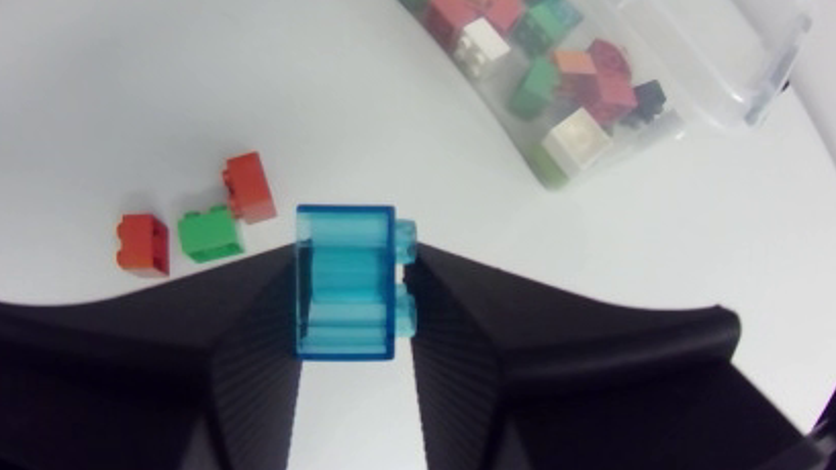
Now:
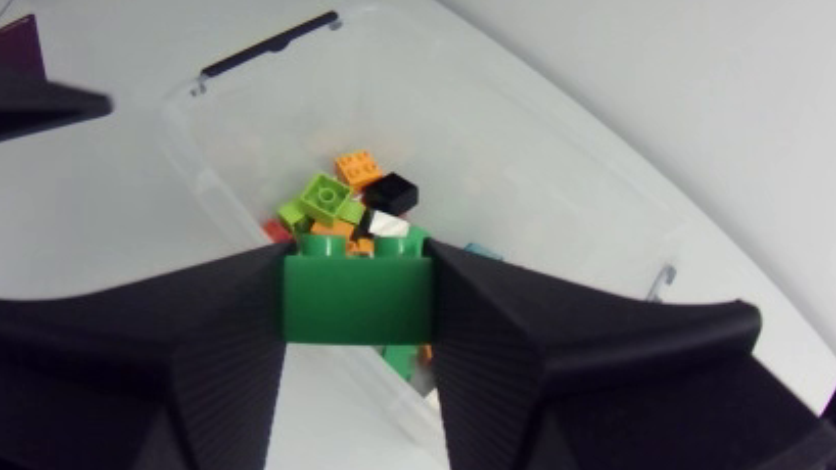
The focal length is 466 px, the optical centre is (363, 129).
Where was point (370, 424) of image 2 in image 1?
[497, 151]
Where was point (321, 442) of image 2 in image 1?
[445, 161]
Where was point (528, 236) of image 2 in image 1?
out of view
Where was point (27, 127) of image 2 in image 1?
moved
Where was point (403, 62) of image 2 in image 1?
out of view
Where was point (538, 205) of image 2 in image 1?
out of view
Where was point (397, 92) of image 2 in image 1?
out of view
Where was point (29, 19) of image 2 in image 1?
out of view
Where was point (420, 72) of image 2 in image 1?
out of view
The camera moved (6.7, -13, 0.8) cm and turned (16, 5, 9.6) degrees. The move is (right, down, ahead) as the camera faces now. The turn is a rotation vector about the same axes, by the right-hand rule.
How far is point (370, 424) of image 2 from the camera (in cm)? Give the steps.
In image 1: (497, 151)
Lens distortion: too large to triangulate
Estimated depth ~ 29.4 cm
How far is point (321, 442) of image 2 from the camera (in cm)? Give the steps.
In image 1: (445, 161)
Lens distortion: too large to triangulate
Estimated depth ~ 28.1 cm
